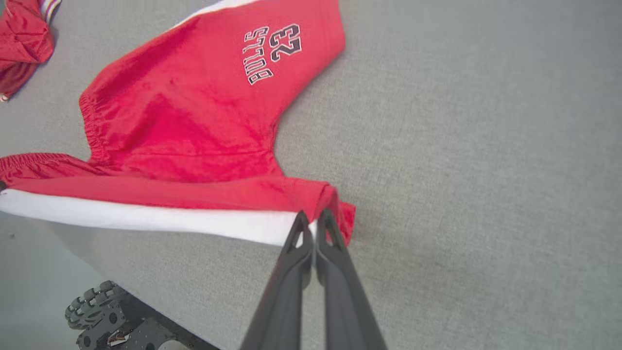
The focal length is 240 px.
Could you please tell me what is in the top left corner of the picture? It is a bunched-up piece of red fabric with striped trim.
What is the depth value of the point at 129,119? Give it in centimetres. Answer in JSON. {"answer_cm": 24.0}
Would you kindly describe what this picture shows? A dark two-fingered gripper is pinching a red and white garment marked "BULLS 23" on a grey surface, with another red piece of fabric at the upper left and some black equipment at the lower left.
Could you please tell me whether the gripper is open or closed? The gripper is closed, with its tips pinching some fabric.
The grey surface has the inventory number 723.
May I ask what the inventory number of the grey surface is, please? The inventory number of the grey surface is 723.
